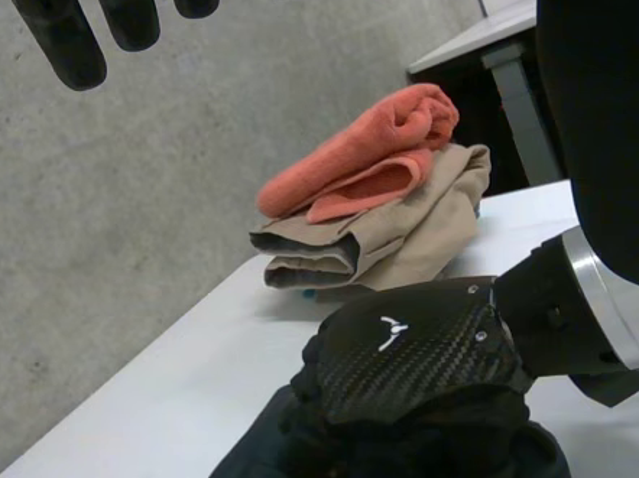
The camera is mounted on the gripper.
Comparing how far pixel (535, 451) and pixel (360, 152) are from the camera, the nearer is pixel (535, 451).
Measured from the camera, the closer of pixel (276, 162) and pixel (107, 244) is pixel (107, 244).
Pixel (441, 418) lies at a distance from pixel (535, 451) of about 6 cm.
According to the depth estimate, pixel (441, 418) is 24 cm from the camera.
